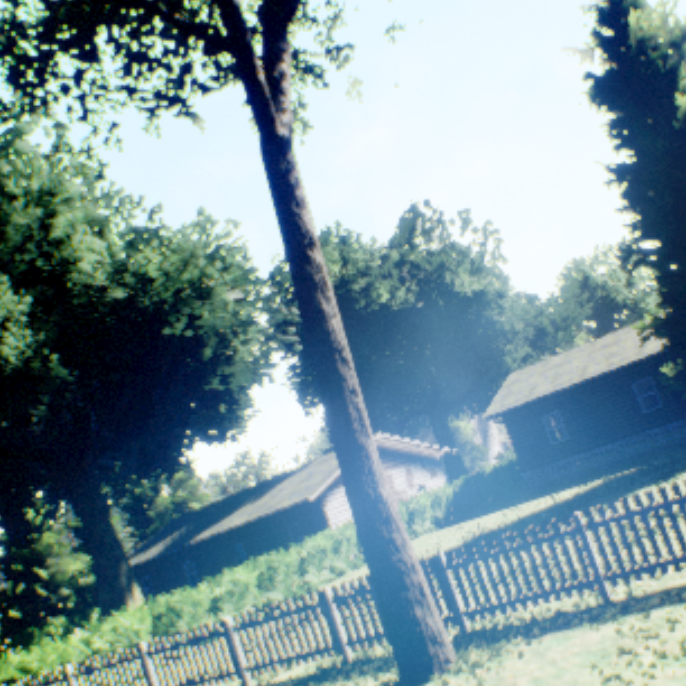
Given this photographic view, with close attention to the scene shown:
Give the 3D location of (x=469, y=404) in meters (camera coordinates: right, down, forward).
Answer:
(11.31, 5.51, 61.00)

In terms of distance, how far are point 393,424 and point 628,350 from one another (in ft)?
94.0

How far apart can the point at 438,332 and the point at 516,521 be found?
27.5m

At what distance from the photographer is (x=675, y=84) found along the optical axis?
28.1m

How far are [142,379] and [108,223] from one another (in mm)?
10311

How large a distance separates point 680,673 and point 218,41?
10.5 m

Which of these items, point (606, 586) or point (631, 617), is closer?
point (631, 617)

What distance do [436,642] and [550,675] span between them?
2207 mm

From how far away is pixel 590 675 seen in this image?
24.2ft

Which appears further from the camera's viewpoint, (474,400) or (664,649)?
(474,400)

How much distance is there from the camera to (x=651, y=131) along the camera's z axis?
28.8 meters

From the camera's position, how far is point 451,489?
123ft

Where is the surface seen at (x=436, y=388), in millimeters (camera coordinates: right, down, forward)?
(7501, 3704, 54728)

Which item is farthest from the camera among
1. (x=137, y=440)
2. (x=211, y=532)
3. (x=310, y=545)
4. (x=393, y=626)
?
(x=211, y=532)

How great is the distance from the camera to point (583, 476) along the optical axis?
34.3 meters

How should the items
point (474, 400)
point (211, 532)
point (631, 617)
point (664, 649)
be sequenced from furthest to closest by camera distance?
1. point (474, 400)
2. point (211, 532)
3. point (631, 617)
4. point (664, 649)

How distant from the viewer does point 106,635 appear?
65.9 ft

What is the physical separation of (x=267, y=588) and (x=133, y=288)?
14.2m

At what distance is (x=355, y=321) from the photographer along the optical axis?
171ft

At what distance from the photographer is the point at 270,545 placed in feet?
128

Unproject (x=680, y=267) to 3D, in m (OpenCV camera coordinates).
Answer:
(13.59, -2.97, 27.18)

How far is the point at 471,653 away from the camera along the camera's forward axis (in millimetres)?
10135

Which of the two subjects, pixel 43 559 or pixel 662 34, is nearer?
pixel 662 34
